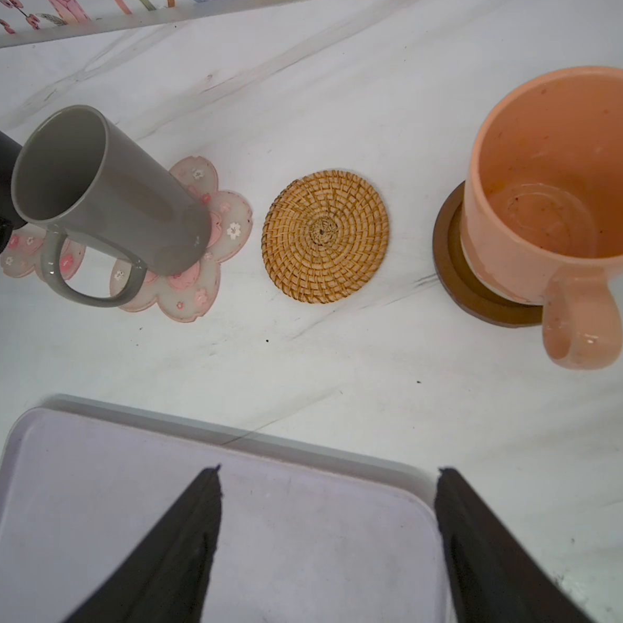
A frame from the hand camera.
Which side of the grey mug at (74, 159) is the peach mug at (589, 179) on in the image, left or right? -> right
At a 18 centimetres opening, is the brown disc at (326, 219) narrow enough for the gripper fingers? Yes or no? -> yes
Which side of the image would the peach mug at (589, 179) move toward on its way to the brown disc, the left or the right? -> left
